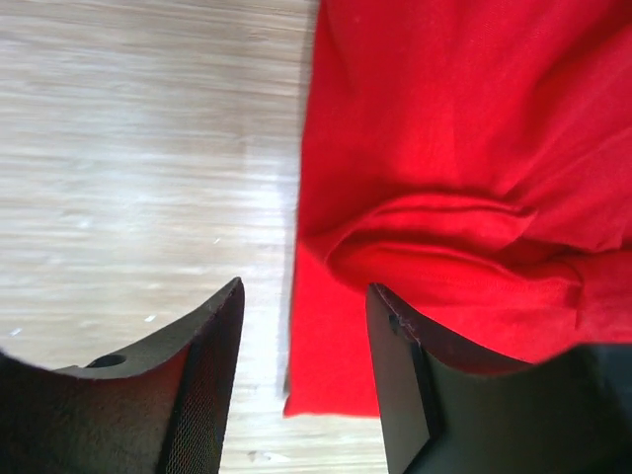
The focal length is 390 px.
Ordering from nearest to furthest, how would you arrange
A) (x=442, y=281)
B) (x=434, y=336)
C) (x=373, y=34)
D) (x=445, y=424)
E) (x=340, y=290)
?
(x=445, y=424) → (x=434, y=336) → (x=373, y=34) → (x=442, y=281) → (x=340, y=290)

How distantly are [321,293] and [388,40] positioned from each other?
0.450 ft

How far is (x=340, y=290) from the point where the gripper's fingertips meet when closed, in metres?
0.084

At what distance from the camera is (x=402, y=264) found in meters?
0.203

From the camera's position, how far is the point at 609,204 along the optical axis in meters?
0.213

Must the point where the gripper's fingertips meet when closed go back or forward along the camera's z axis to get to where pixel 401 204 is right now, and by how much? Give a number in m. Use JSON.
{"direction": "forward", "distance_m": 0.040}

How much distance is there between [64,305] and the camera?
228mm

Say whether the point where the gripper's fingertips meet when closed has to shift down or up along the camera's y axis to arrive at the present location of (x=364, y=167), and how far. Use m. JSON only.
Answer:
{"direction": "up", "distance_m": 0.052}

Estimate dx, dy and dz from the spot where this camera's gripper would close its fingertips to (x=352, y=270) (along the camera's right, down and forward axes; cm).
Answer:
(2.2, -0.2, 5.2)

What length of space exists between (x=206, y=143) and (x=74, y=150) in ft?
0.201

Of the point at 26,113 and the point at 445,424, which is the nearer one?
the point at 445,424

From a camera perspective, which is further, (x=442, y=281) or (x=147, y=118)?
(x=442, y=281)

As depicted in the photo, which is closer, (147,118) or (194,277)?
(147,118)

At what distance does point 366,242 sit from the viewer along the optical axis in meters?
0.197

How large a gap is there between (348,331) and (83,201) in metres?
0.166

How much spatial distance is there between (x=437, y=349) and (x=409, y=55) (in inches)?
4.94

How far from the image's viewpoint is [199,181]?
0.193 m

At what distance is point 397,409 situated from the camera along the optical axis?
0.098m

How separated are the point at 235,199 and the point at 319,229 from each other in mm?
46

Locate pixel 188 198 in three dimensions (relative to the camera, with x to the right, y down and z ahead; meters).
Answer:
(-0.066, -0.021, 0.198)

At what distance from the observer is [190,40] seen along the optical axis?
15.9 cm

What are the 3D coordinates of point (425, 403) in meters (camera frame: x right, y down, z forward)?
(0.021, 0.032, 0.076)

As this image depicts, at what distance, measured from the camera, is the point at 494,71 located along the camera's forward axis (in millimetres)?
167

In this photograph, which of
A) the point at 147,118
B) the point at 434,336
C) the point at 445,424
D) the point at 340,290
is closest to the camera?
the point at 445,424

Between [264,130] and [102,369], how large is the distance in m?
0.140

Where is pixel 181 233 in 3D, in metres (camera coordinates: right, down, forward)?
(-0.073, -0.003, 0.209)

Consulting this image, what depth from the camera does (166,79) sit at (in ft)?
0.545
